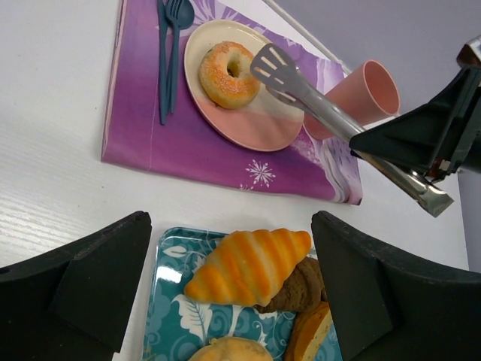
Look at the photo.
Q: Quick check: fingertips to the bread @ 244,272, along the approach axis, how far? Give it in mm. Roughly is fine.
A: 33 millimeters more.
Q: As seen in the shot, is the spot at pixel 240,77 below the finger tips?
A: No.
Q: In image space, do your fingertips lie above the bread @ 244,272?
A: Yes.
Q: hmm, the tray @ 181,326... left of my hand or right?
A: I'm going with left.
